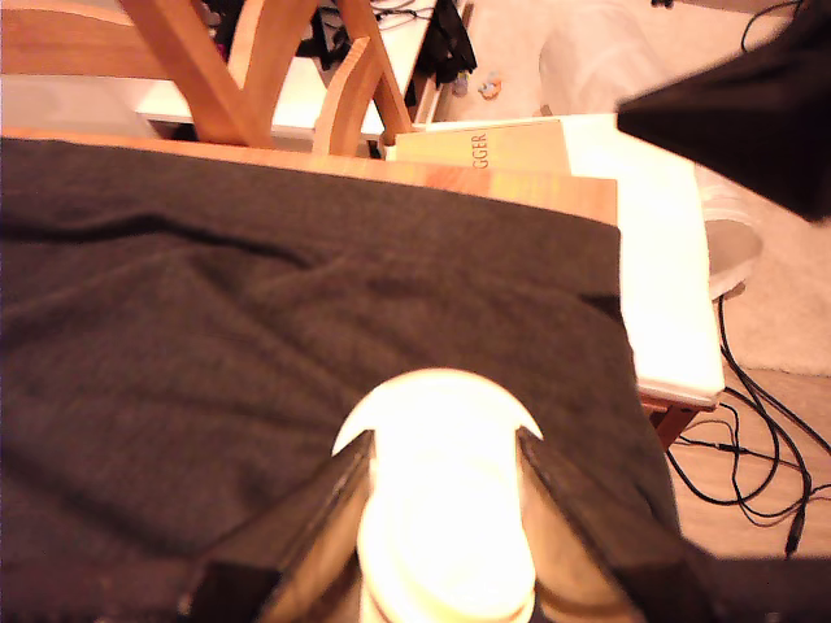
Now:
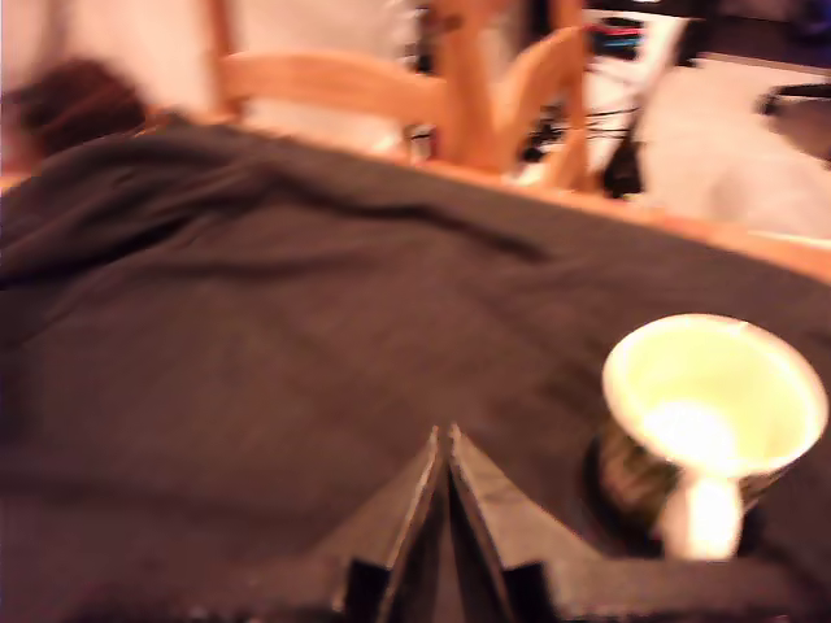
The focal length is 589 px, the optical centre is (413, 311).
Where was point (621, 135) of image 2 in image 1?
[428, 16]
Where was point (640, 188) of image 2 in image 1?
[469, 65]
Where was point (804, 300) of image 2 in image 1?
[583, 255]
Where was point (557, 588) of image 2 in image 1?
on the gripper
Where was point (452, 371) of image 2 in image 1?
[205, 441]
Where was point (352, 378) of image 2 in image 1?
[82, 481]
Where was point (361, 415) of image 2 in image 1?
[98, 532]
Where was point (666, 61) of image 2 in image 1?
out of view
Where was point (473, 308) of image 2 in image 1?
[226, 346]
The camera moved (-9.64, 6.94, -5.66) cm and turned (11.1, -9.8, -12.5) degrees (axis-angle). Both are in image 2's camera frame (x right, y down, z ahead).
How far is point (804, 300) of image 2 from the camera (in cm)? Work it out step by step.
Match in image 1: (583, 255)
Lens distortion: small
Corrected for the turn = (583, 255) rotated by (-11.1, 9.8, 12.5) degrees = (696, 422)
Disparity in y = 422 - 300 = 122 px
Pixels from centre = 422 - 311 = 111 px
Depth = (focal length · move down - pixels from centre · move ahead) / disparity = (589 · 6.94 - 111 · (-5.66)) / 122 = (4087.66 - (-628.26)) / 122 = 4715.92 / 122 = 38.7 cm
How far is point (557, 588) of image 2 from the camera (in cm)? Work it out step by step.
Match in image 1: it moves with the camera, so can't triangulate
Depth by eye ≈ 5.4 cm
